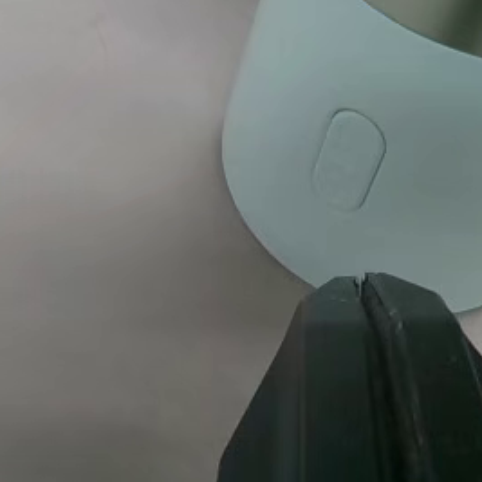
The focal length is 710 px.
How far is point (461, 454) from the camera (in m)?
0.061
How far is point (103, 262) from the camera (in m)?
0.136
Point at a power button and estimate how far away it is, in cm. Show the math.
Position in the image: (349, 157)
Edge pixels: (320, 149), (375, 172)
Span in pixels = √((375 - 320)² + (172 - 149)²) = 60 px
Real span ≈ 1.0 cm
Depth = focal length · real span / span in pixels = 710 · 1.0 / 60 = 11.8 cm
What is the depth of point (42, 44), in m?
0.163
